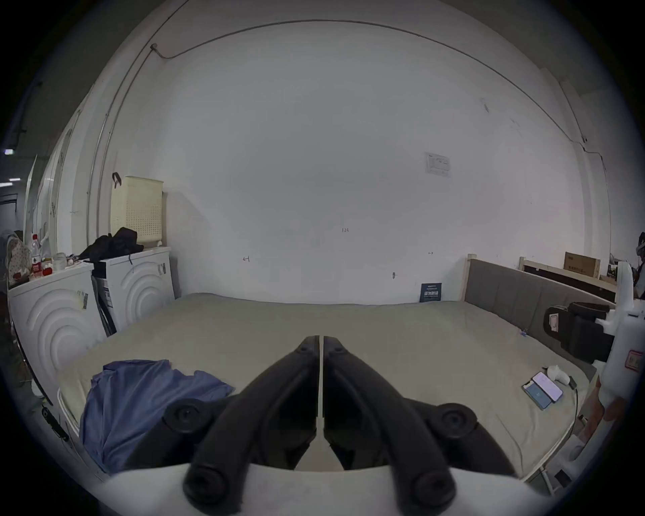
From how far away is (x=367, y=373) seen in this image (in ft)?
0.239

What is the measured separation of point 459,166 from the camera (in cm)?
108.3

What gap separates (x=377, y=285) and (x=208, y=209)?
49.62 inches

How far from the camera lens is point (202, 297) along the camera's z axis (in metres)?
1.100

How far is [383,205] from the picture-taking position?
44.74 inches

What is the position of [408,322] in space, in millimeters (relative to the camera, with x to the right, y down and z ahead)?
(443, 329, 892)

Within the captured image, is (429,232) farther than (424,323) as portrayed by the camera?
Yes

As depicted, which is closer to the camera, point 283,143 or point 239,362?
point 239,362

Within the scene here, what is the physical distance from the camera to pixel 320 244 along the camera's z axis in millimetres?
1169

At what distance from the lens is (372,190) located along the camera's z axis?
3.686 feet

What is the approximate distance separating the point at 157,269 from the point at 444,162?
2.117 meters

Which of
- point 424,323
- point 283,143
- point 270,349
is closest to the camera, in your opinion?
point 270,349

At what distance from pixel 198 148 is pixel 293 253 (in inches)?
43.00

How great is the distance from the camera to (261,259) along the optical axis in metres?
1.183

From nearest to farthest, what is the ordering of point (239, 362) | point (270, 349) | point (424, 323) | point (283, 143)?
point (239, 362)
point (270, 349)
point (424, 323)
point (283, 143)

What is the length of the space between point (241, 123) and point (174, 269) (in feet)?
3.950

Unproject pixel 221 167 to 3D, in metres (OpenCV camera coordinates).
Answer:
(-0.692, -0.625, 1.096)

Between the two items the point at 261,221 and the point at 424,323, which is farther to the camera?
the point at 261,221

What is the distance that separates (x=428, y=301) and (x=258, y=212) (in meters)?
1.292

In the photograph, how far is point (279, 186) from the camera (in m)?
1.117

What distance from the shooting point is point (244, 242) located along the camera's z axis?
1.170 metres

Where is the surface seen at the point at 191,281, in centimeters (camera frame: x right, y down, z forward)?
(-98.6, 17.1, 121.1)

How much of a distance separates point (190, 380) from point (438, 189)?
5.371ft
